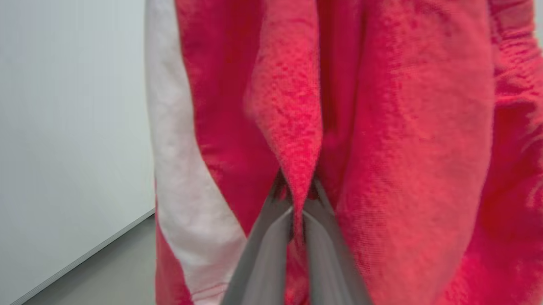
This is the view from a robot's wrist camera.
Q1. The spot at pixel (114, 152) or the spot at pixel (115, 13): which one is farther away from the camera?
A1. the spot at pixel (114, 152)

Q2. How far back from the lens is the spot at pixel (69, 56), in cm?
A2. 46.0 cm

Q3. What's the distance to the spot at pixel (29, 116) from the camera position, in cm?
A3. 43.7 cm

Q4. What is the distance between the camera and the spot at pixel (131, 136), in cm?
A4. 62.2 cm

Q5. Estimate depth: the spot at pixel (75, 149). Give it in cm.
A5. 52.1 cm

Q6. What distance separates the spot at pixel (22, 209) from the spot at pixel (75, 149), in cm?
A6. 13.8 cm

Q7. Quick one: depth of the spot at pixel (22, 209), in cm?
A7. 47.0 cm

